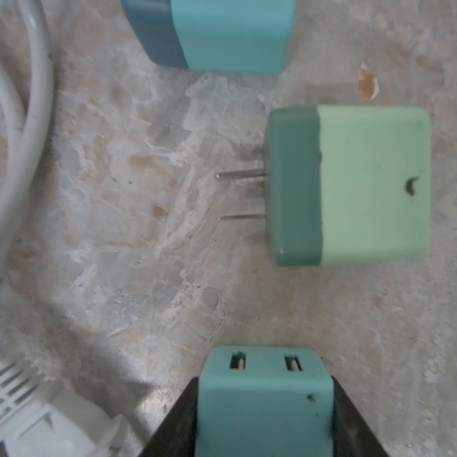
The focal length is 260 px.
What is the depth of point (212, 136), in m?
0.093
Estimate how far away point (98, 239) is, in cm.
9.4
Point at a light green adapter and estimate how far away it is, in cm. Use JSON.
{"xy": [345, 172], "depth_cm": 6.8}
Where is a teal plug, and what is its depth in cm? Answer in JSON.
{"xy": [216, 35], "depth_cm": 7.1}
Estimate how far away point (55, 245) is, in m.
0.093
